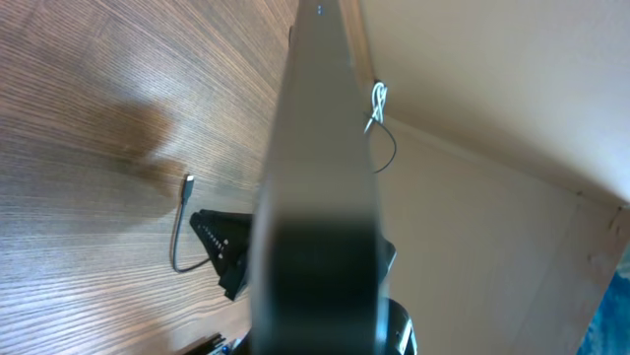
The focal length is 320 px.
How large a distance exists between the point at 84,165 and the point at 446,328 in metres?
1.00

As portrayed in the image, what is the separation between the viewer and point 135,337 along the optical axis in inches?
17.15

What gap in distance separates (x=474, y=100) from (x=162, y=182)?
0.66 m

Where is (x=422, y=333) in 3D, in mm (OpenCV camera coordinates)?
(322, 467, 955)

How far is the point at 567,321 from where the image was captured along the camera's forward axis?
0.86 m

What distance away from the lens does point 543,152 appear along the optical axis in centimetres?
76.9

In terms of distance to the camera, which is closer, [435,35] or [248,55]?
[248,55]

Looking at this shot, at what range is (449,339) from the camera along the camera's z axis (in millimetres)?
933

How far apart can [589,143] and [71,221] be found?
0.86 meters

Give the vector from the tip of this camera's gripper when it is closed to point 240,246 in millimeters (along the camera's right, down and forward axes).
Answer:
(-78, 38, 242)

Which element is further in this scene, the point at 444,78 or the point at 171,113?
the point at 444,78

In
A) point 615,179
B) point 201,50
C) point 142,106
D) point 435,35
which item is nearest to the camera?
point 142,106

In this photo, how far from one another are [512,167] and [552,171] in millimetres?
113

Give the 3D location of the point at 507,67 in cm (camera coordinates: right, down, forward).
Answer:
(33.5, -19.4, 55.3)

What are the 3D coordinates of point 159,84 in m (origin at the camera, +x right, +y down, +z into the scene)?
(-0.143, -0.086, 0.292)

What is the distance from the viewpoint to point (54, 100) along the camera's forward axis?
22.3 centimetres

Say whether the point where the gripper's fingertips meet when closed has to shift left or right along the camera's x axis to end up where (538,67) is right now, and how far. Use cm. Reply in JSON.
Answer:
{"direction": "right", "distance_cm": 36.5}

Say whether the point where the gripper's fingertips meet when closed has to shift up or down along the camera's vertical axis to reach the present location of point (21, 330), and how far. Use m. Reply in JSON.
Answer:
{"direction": "down", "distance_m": 0.102}

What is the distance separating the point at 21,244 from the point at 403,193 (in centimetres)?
92.2

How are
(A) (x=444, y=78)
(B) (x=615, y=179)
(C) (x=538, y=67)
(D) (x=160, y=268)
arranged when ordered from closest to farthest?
(D) (x=160, y=268) < (C) (x=538, y=67) < (A) (x=444, y=78) < (B) (x=615, y=179)

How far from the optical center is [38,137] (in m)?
0.23

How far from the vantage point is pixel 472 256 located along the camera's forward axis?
0.94 m

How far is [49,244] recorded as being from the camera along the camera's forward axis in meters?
0.27

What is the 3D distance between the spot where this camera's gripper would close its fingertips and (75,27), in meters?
0.24

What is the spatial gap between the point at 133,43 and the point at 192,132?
0.12 metres

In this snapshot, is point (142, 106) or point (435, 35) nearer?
point (142, 106)

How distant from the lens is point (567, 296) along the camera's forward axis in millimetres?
872
